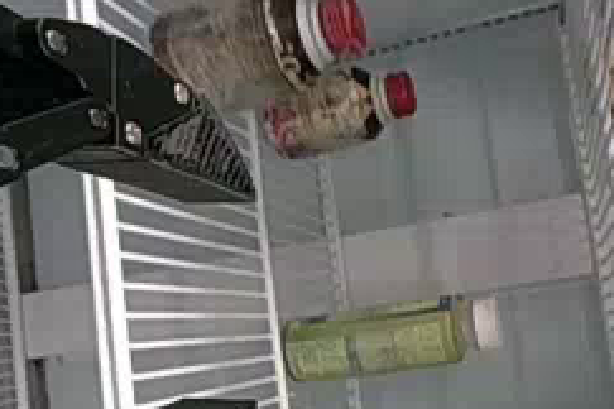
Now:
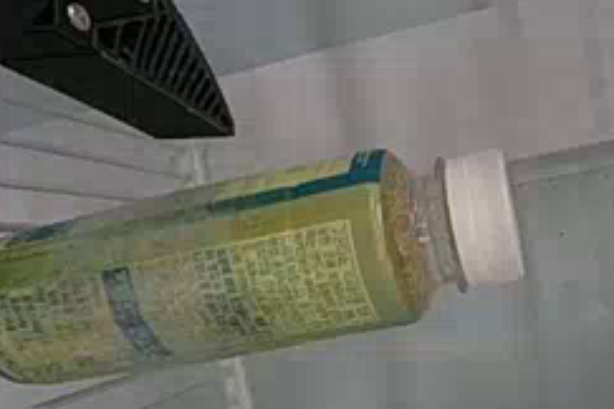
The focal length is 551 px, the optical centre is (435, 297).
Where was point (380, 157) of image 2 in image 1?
[449, 300]
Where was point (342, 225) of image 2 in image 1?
[435, 325]
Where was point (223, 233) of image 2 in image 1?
[392, 325]
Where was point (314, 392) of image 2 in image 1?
[396, 406]
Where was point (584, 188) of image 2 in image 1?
[550, 299]
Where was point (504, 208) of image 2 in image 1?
[493, 321]
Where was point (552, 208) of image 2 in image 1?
[532, 309]
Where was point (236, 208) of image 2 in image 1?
[396, 316]
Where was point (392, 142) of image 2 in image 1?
[448, 271]
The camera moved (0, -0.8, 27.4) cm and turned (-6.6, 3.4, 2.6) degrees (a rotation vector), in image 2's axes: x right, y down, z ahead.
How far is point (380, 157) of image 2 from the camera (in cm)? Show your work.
Match in image 1: (449, 300)
Lens distortion: small
With the camera's turn undone = (449, 300) rotated by (6.6, -3.4, -2.6) degrees = (415, 236)
Disparity in y = 236 - 157 = 79 px
Pixels from centre = 236 - 297 = -61 px
Depth = (focal length × move down - pixels from centre × move ahead) / disparity = (551 × (-0.8) - (-61) × 27.4) / 79 = (-440.8 - (-1671.4)) / 79 = 1230.6 / 79 = 15.6 cm
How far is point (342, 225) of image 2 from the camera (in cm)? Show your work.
Match in image 1: (435, 325)
Lens distortion: small
With the camera's turn undone = (435, 325) rotated by (6.6, -3.4, -2.6) degrees = (402, 262)
Disparity in x = 402 - 342 = 60 px
Pixels from centre = 402 - 435 = -33 px
Depth = (focal length × move right - pixels from centre × move ahead) / disparity = (551 × 0 - (-33) × 27.4) / 60 = (0 - (-904.2)) / 60 = 904.2 / 60 = 15.1 cm
